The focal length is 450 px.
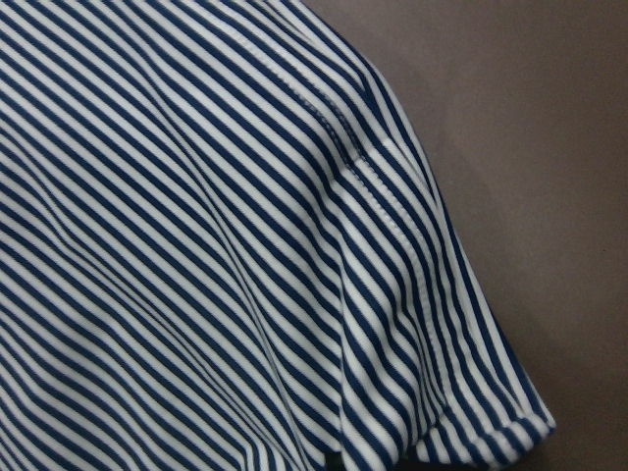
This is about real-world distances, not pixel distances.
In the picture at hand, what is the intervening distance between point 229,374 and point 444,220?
0.11 meters

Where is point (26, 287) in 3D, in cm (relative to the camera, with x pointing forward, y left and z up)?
(20.0, 12.7, -2.4)

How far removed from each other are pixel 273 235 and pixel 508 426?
0.12m

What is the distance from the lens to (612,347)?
18.7 centimetres

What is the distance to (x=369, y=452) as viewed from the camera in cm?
16.8

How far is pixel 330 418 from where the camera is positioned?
0.18m

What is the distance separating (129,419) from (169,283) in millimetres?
66

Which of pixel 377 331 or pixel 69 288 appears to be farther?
pixel 69 288

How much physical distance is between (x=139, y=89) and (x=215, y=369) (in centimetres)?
12.6

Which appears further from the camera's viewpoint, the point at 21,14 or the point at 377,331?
the point at 21,14

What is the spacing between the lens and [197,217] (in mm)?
194

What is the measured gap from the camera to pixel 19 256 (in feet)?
0.66

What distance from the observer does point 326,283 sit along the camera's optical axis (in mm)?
185

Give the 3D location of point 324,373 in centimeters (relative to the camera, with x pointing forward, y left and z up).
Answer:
(18.1, -0.4, -5.6)

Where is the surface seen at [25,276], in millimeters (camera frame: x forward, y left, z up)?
(201, 129, -19)

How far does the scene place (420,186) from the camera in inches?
7.31

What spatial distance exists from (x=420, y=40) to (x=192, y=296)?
0.14 m

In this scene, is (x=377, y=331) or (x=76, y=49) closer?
(x=377, y=331)

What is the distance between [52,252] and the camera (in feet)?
0.67

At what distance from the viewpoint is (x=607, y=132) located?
7.36 inches

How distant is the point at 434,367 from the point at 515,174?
0.09 m
